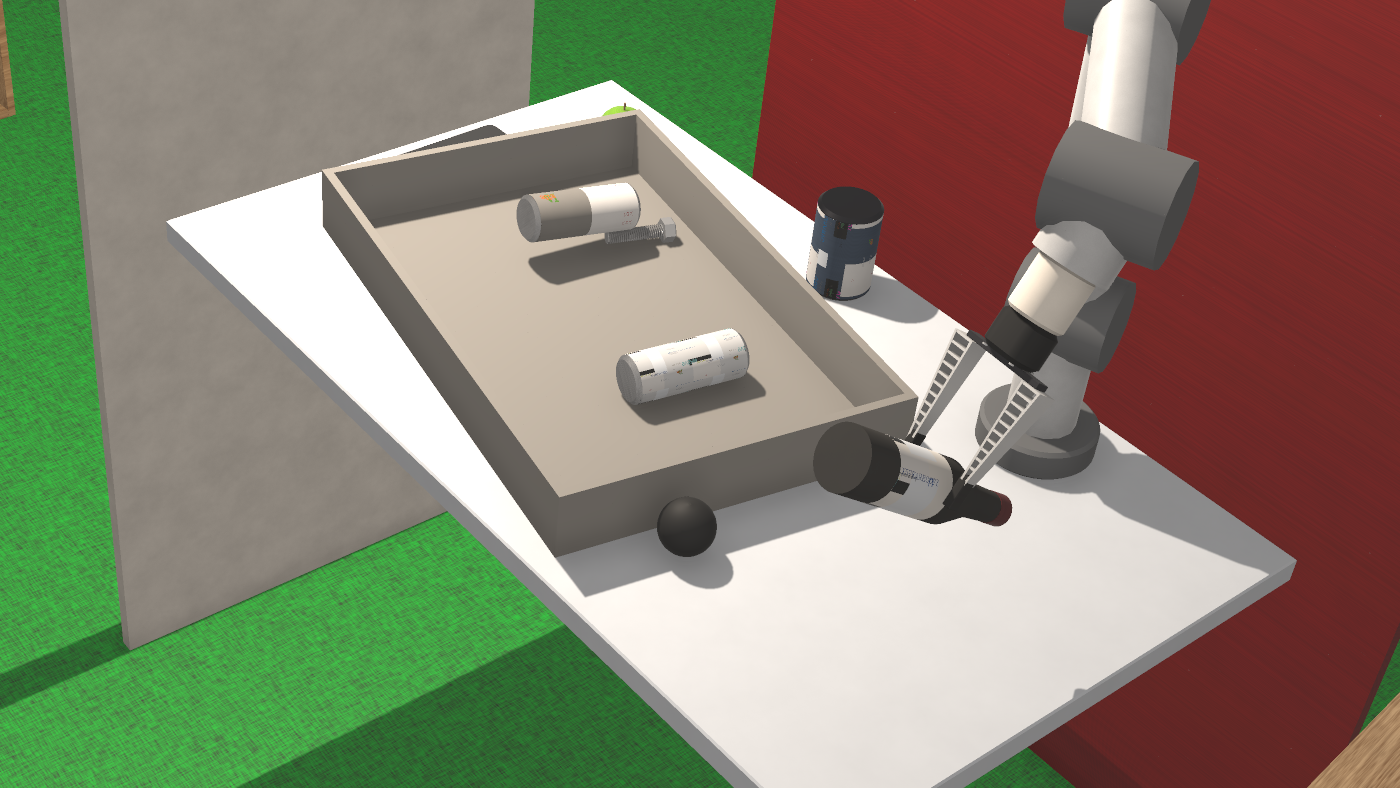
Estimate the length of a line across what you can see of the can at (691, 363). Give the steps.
True span ~ 14.1 cm
Edge pixels: (617, 382), (747, 350)
Span in pixels = sqrt((747 - 617)**2 + (382 - 350)**2) = 134 px
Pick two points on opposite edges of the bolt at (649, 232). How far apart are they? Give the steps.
True span ~ 8.2 cm
Edge pixels: (605, 240), (675, 228)
Span in pixels = sqrt((675 - 605)**2 + (240 - 228)**2) = 71 px
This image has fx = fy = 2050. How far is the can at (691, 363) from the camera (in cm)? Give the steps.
Depth = focal length * true span / span in pixels = 2050 * 14.1 / 134 = 215.7 cm
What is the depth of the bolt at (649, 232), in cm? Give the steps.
Depth = focal length * true span / span in pixels = 2050 * 8.2 / 71 = 236.8 cm
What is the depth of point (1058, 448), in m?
2.077
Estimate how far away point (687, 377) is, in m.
2.108
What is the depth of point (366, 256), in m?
2.210
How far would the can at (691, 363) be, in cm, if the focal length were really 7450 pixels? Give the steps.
Depth = focal length * true span / span in pixels = 7450 * 14.1 / 134 = 783.9 cm
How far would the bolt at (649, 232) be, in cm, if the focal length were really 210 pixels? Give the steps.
Depth = focal length * true span / span in pixels = 210 * 8.2 / 71 = 24.3 cm
